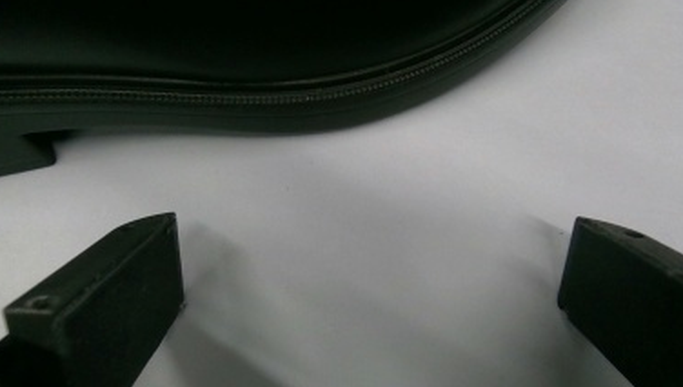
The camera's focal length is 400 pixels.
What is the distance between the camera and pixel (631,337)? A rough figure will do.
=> That's 8 cm.
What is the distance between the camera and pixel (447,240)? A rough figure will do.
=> That's 14 cm.
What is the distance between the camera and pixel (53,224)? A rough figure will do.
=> That's 13 cm.
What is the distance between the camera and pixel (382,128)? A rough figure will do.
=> That's 15 cm.
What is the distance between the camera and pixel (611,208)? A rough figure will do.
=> That's 14 cm.
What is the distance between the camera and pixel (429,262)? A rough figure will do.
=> That's 13 cm.
